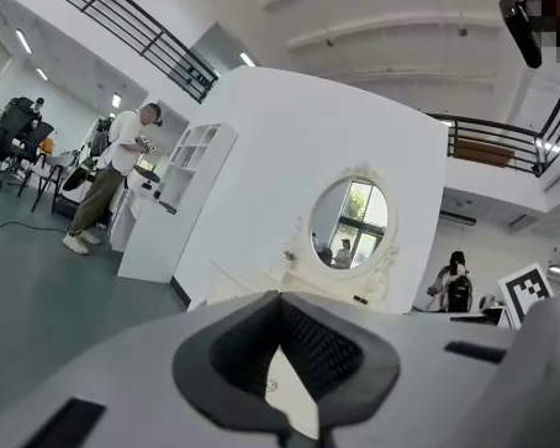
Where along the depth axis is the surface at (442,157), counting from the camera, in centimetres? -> It's roughly 86 cm from the lens.
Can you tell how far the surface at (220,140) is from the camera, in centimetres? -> Its depth is about 190 cm.
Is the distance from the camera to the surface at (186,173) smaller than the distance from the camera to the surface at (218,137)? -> nope
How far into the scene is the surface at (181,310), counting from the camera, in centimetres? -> Roughly 159 cm from the viewpoint.
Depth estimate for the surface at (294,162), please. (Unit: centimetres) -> Its depth is about 143 cm.
